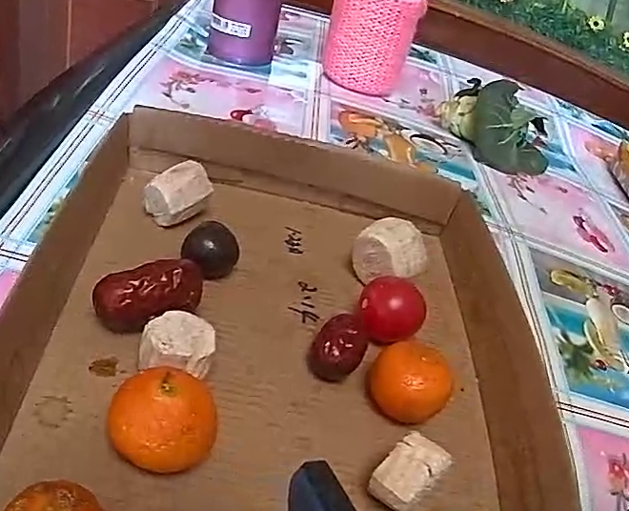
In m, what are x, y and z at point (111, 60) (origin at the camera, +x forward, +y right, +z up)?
(0.438, -0.155, 0.162)

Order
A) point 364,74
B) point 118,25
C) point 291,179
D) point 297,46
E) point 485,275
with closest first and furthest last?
point 485,275
point 291,179
point 364,74
point 297,46
point 118,25

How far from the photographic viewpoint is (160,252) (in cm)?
27.5

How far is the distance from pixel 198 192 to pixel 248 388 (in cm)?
11.1

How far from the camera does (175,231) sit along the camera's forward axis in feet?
0.957

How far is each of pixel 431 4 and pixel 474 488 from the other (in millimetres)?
1279

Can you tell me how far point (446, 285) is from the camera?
32.5cm

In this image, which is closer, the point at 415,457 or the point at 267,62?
the point at 415,457

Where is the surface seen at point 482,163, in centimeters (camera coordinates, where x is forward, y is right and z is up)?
(49.1, 14.9, 8.0)

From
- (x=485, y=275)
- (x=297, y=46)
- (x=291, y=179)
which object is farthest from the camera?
(x=297, y=46)

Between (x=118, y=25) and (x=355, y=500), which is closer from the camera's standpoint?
(x=355, y=500)

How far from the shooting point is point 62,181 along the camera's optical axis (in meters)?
0.304

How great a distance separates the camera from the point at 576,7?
4.483 feet

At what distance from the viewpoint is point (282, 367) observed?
0.238m

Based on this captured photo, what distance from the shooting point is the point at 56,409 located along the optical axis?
190mm

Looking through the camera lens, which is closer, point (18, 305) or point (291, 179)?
point (18, 305)

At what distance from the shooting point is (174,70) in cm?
47.1

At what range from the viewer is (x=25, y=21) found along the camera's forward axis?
4.268ft

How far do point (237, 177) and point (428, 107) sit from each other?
0.963ft

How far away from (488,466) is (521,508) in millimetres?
28

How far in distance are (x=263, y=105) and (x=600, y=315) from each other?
0.294 m

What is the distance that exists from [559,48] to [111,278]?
4.772 ft

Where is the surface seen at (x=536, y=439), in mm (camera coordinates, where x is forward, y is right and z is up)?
(220, 94, -69)
